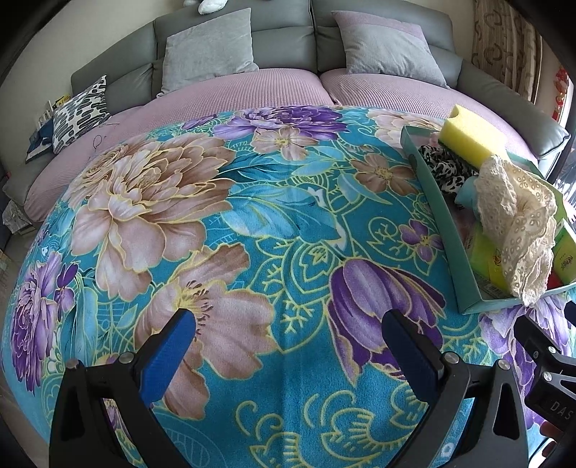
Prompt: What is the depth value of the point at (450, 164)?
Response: Its depth is about 15.4 cm.

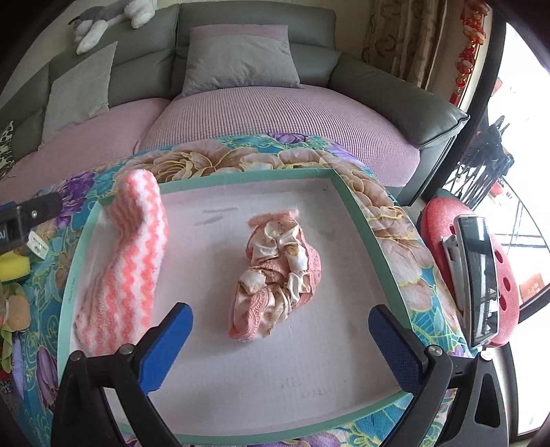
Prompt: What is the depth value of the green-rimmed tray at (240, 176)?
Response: Its depth is about 21.4 cm.

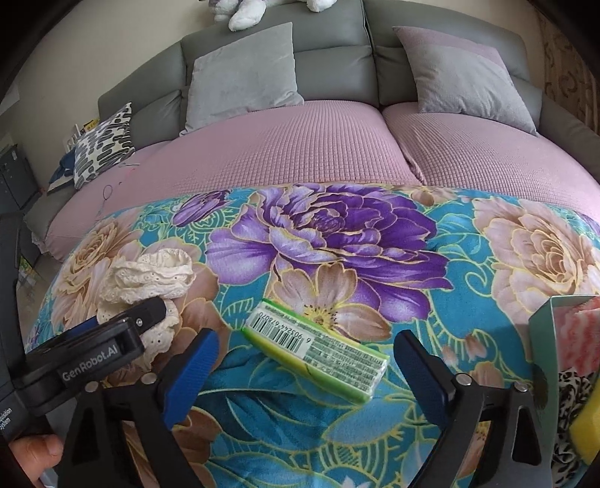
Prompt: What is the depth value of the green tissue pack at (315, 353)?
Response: Its depth is about 8.6 cm.

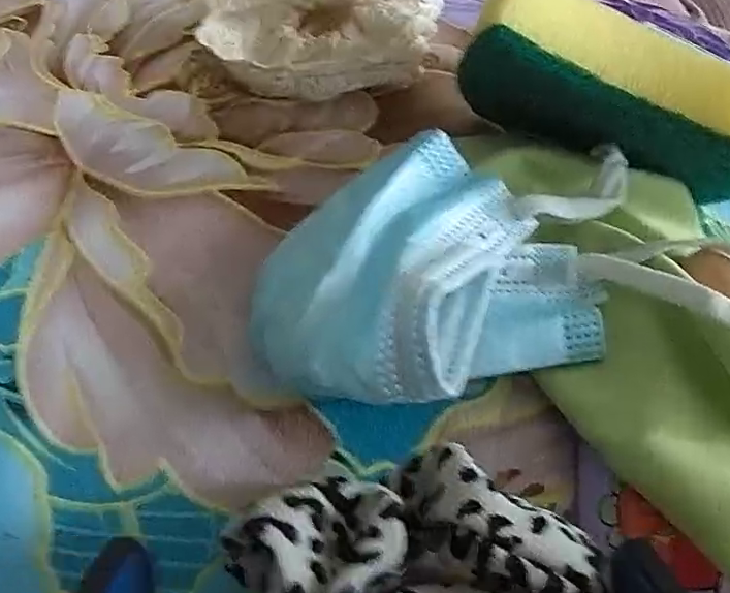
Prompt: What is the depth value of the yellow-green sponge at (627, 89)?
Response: Its depth is about 15.9 cm.

